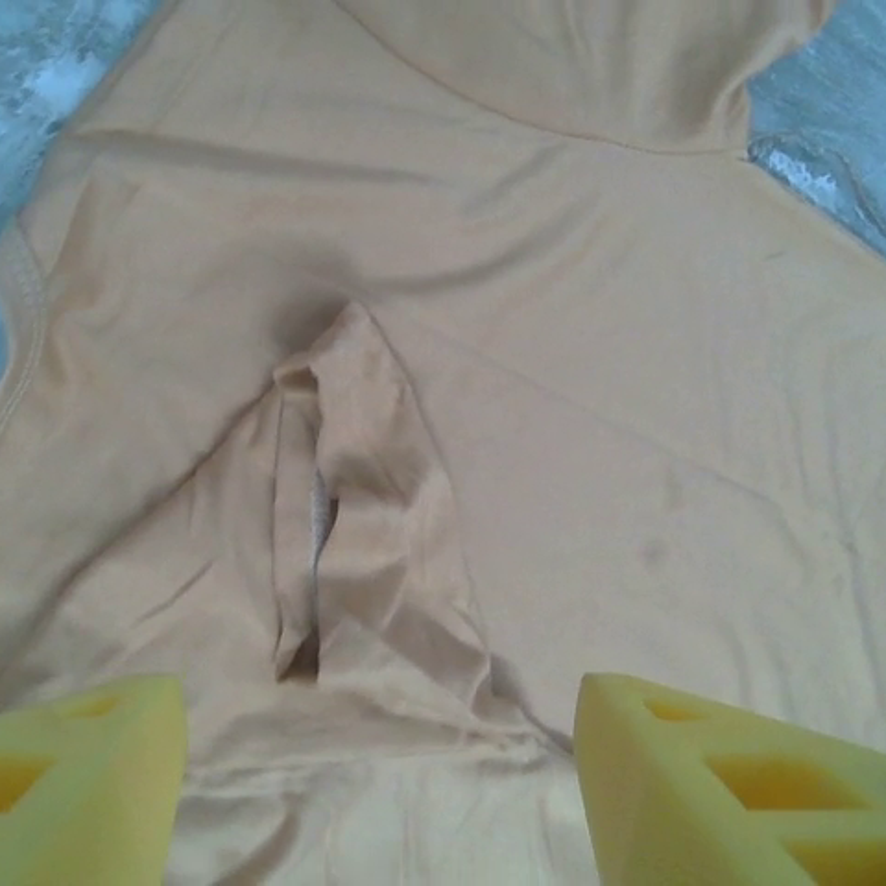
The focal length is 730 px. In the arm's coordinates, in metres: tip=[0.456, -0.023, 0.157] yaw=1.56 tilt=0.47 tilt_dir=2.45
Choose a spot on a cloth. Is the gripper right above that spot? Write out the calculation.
Cloth: pixel (682, 395)
Spot straight below the gripper: (242, 522)
Offset right in the picture ≈ 0.162 m
Offset up in the picture ≈ 0.038 m
Picture right, in the arm's axes = (cos(yaw), sin(yaw)) = (cos(1.56), sin(1.56)) = (0.011, 1.000)
Picture up, in the arm's axes = (-sin(yaw), cos(yaw)) = (-1.000, 0.011)
Move = offset right × picture right + offset up × picture up = 0.162 × (0.011, 1.000) + 0.038 × (-1.000, 0.011) = (-0.036, 0.162) m
New position = tip + move = (0.456, -0.023) + (-0.036, 0.162) = (0.420, 0.139) m
Distance to move = √((-0.036)² + 0.162²) = 0.166 m
Lined up (within 0.02 m)? 0.166 ≥ 0.02, so no
